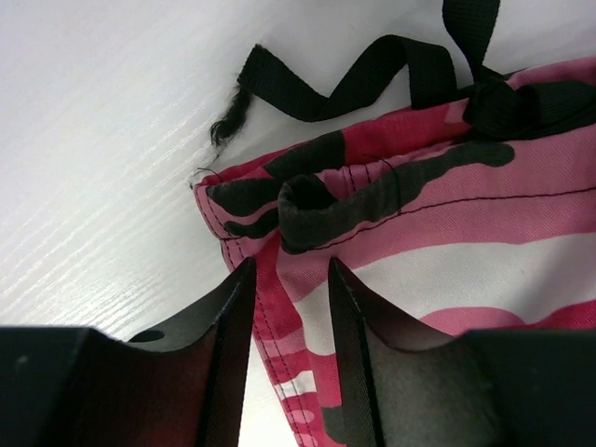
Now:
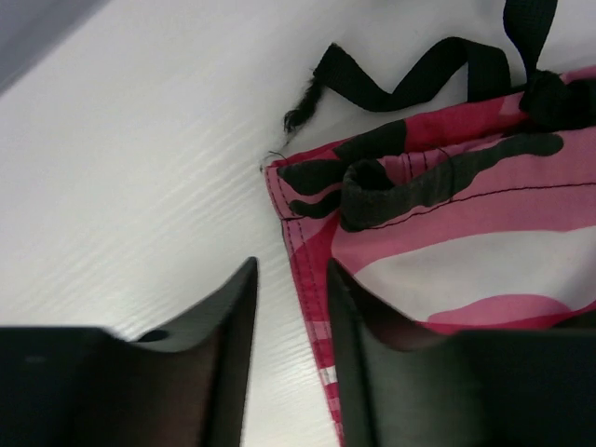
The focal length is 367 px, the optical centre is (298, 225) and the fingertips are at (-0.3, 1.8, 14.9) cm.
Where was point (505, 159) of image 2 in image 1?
[454, 168]
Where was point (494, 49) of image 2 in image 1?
[435, 48]
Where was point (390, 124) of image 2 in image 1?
[326, 136]
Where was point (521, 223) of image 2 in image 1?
[473, 236]
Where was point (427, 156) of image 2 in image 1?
[370, 169]
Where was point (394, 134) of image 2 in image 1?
[331, 147]
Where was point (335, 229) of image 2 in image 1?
[277, 248]
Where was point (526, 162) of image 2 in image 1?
[477, 172]
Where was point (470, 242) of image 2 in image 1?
[422, 256]
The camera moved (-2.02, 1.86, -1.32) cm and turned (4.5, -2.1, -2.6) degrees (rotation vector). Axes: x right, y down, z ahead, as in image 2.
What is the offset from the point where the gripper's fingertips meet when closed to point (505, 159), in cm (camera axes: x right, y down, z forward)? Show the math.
Match in image 1: (454, 168)
Lens distortion: small
With the camera's turn undone = (454, 168) rotated by (-4.5, 2.1, 2.6) degrees = (471, 204)
Disparity in y = 204 - 159 = 45 px
Pixels from centre = 204 - 225 = -21 px
Depth = (focal length * move down - pixels from centre * move ahead) / disparity = (367 * 1.86 - (-21) * (-1.32)) / 45 = (682.62 - 27.72) / 45 = 654.9 / 45 = 14.6 cm
Right of the camera = (x - centre x) * depth / focal length = (505 - 298) * 14.6 / 367 = 8.2 cm
Down from the camera = (y - centre y) * depth / focal length = (159 - 225) * 14.6 / 367 = -2.6 cm
Offset = (right, down, depth) - fingertips = (8.2, -2.6, 14.6) - (-0.3, 1.8, 14.9) = (8.5, -4.4, -0.3) cm
Is that point where the fingertips would close? no
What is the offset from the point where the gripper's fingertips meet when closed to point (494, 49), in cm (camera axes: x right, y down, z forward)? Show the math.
Match in image 1: (435, 48)
Lens distortion: small
With the camera's turn undone = (435, 48) rotated by (-4.5, 2.1, 2.6) degrees = (453, 86)
Disparity in x = 453 - 494 = -41 px
Pixels from centre = 453 - 298 = 155 px
Depth = (focal length * move right - pixels from centre * move ahead) / disparity = (367 * (-2.02) - 155 * (-1.32)) / (-41) = (-741.34 - (-204.6)) / (-41) = -536.74 / (-41) = 13.1 cm
Right of the camera ≈ 7.1 cm
Down from the camera ≈ -6.4 cm
Offset = (right, down, depth) - fingertips = (7.1, -6.4, 13.1) - (-0.3, 1.8, 14.9) = (7.4, -8.2, -1.8) cm
Is that point where the fingertips would close? no
